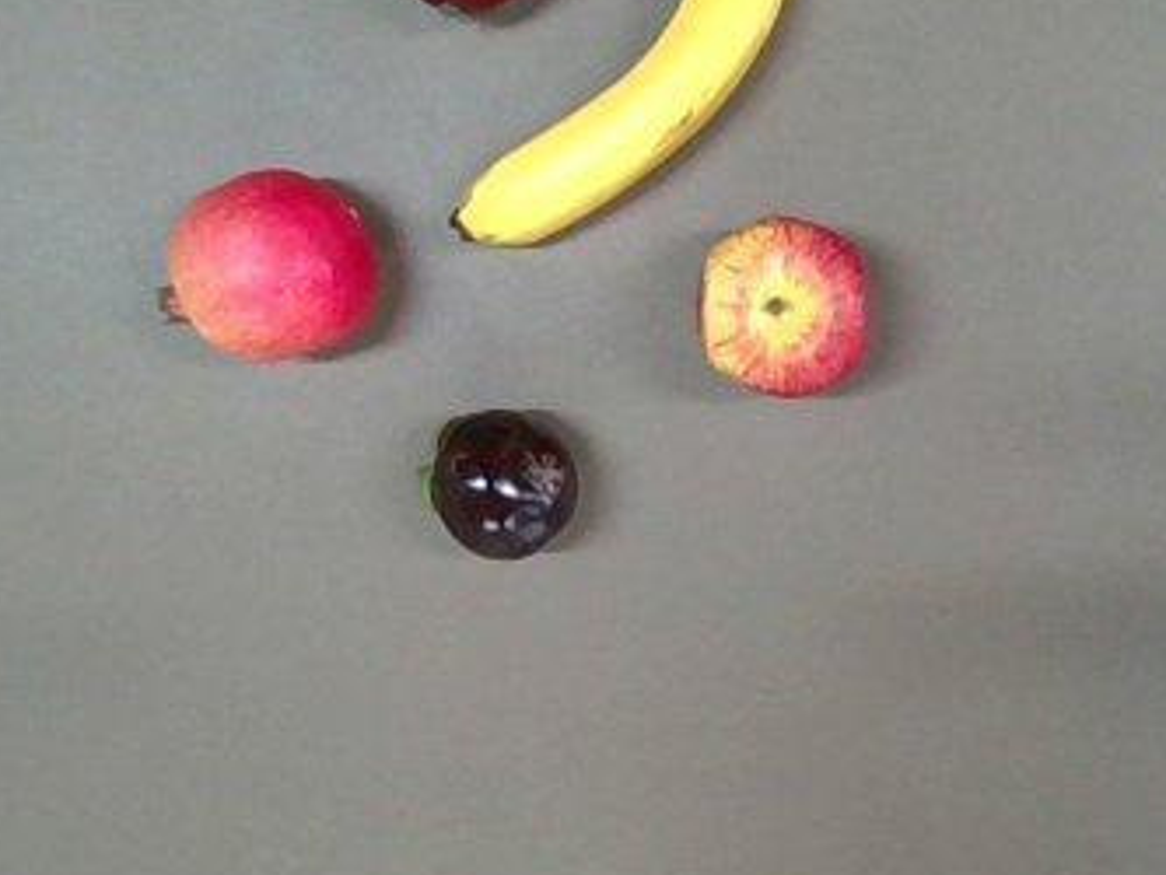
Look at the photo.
Q: right or left: where does the dark maroon fruit @ [502, 481] have to go to get to the plain red fruit @ [274, 267]?
A: Left.
Q: in this photo, which way does the banana have to slide to end up at the plain red fruit @ [274, 267]: right or left?
A: Left.
Q: Would the dark maroon fruit @ [502, 481] be narrow enough for fingers opened to 2.6cm? (yes/no)
A: No.
Q: Would a finger opening of 10cm be too small for the plain red fruit @ [274, 267]? (yes/no)
A: No.
Q: To get the plain red fruit @ [274, 267] onto the dark maroon fruit @ [502, 481], is the required image direction down or up?
A: Down.
